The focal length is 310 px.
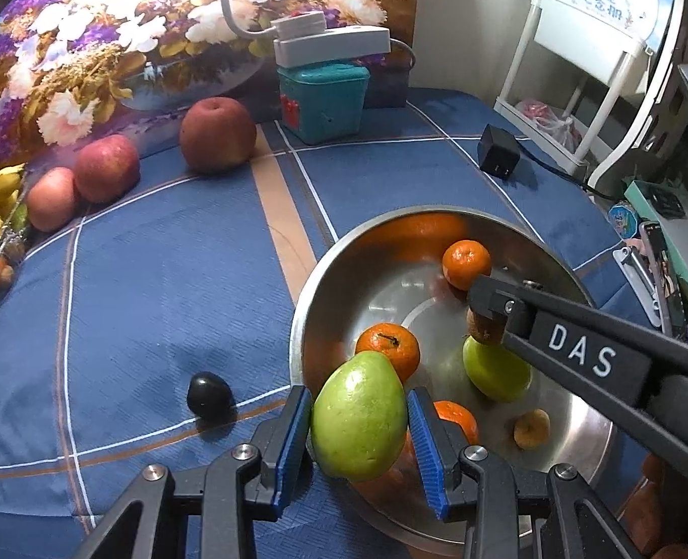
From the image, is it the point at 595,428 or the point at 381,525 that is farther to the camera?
the point at 595,428

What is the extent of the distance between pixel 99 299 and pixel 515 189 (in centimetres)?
43.2

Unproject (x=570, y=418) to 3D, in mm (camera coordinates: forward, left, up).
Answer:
(165, -167, -98)

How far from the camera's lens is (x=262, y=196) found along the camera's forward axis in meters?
0.259

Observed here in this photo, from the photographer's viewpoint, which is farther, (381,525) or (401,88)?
(401,88)

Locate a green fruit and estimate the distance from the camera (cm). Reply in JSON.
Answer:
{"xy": [496, 370], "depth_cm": 15.5}

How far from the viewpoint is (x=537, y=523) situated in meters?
0.048

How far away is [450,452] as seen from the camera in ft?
0.228

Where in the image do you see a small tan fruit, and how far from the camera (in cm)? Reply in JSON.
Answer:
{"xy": [532, 428], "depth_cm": 14.9}

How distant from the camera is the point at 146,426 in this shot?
0.488 ft

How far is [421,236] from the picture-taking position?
0.227m

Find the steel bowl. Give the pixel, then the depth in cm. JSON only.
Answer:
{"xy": [577, 436], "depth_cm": 15.2}

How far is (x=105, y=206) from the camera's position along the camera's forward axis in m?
0.248

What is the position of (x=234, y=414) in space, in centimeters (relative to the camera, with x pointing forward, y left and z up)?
(16.1, 6.5, -7.7)

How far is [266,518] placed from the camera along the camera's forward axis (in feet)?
0.187

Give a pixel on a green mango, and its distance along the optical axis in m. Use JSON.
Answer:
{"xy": [358, 416], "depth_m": 0.099}

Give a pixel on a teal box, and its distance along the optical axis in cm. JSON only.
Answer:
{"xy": [322, 101], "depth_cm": 27.4}

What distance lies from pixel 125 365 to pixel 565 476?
239mm

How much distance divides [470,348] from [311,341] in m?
0.093

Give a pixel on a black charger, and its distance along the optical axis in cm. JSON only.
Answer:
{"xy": [498, 151], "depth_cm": 29.4}

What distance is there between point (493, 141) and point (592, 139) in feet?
0.854

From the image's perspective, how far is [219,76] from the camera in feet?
0.912

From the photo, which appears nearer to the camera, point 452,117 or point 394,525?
point 394,525
